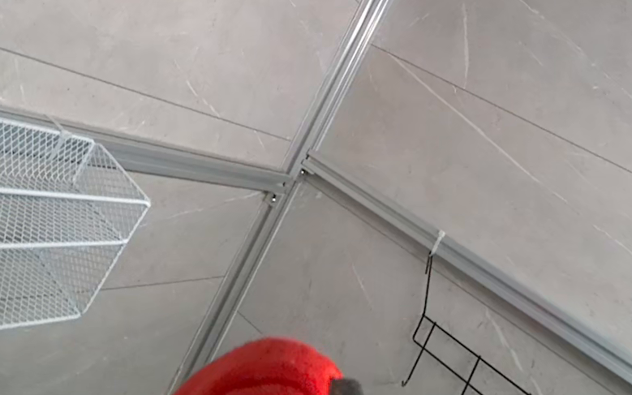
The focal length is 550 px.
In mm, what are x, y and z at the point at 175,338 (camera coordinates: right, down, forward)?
(-233, 211, 955)

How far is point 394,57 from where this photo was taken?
904mm

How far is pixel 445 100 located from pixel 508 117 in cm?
10.0

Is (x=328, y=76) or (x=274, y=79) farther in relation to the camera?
(x=328, y=76)

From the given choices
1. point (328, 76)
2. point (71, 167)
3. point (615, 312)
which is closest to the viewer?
point (71, 167)

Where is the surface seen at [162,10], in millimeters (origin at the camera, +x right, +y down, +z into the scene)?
(-171, -197, 588)

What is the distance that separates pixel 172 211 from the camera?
776 millimetres

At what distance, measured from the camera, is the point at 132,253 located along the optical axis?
29.65 inches

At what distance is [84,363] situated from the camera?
31.30 inches

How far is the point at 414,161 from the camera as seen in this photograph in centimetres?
87.9

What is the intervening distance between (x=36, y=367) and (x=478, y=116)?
27.04 inches

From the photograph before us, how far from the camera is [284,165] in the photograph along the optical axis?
95.8 cm

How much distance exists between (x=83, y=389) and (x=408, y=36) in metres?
0.70

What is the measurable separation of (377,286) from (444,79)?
0.33 m

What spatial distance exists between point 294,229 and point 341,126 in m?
0.18

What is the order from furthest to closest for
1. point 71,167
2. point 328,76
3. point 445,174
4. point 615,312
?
1. point 328,76
2. point 445,174
3. point 615,312
4. point 71,167

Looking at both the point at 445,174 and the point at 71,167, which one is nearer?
the point at 71,167

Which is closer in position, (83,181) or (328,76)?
(83,181)

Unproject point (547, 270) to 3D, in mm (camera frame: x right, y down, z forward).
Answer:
(325, 89, 783)

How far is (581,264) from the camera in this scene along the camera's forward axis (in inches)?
30.03

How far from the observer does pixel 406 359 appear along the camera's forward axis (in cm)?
86.7

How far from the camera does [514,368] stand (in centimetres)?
79.4

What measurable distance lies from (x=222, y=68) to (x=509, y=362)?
1.801 ft
